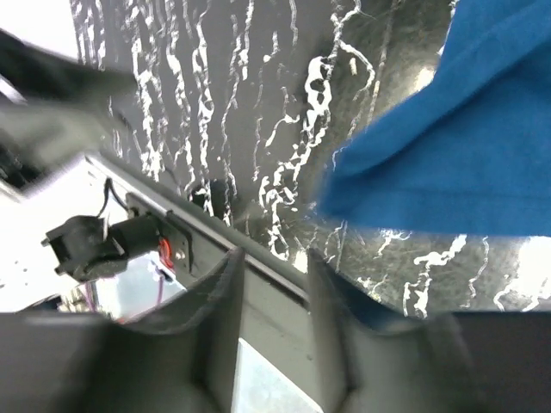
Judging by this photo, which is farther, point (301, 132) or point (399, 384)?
point (301, 132)

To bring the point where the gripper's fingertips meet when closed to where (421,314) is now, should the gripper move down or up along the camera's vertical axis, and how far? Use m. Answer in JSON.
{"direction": "down", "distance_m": 0.064}

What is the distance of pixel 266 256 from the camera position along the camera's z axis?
0.389 metres

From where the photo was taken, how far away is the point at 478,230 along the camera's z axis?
215mm

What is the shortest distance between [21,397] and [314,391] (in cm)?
6.7

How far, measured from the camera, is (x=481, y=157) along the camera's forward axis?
0.655 feet

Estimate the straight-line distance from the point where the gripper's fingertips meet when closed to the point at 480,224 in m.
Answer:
0.145

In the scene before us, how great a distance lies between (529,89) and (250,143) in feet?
0.775

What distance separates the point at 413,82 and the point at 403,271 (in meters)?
0.142

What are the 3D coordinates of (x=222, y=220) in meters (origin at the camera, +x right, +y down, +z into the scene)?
(-0.071, 0.013, 0.428)

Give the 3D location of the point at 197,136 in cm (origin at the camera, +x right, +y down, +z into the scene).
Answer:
(-9.9, -9.0, 41.2)

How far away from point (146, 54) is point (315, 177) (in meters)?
0.305

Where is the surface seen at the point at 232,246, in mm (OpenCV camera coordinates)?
(-59, 46, 431)

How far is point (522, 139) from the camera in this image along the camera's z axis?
18.4 centimetres

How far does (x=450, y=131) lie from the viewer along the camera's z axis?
205 millimetres

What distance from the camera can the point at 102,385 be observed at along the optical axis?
0.099ft

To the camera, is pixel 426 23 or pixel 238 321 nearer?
pixel 238 321

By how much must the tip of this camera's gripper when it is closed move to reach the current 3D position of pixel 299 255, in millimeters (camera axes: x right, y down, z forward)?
(22, 27, 197)

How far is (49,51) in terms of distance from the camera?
0.748ft

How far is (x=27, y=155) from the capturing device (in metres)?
0.207

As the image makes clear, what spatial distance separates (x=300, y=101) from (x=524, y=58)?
0.160 m

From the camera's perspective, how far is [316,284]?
9.9 centimetres

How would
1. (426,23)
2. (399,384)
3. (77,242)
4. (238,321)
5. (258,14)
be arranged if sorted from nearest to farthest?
(399,384) → (238,321) → (426,23) → (258,14) → (77,242)

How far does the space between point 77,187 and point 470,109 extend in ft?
2.540

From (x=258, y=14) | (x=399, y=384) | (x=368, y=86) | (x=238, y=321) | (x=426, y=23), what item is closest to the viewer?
(x=399, y=384)

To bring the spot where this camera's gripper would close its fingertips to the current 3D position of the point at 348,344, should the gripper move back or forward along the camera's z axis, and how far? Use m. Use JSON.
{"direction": "back", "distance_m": 0.105}

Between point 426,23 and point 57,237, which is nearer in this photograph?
point 426,23
